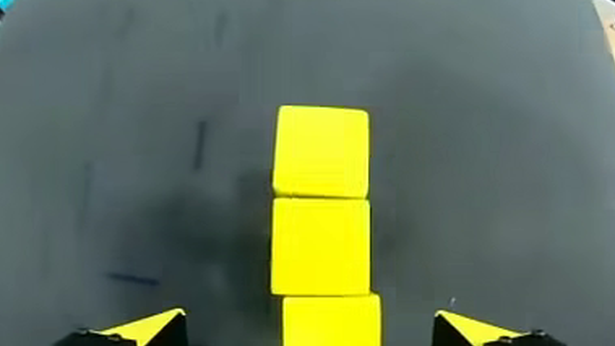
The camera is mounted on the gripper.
A grasp on the yellow cube located at (x=322, y=142) requires a jaw opening of about 1.2 inches.
The yellow cube located at (x=322, y=142) is at a depth of 4.4 inches.
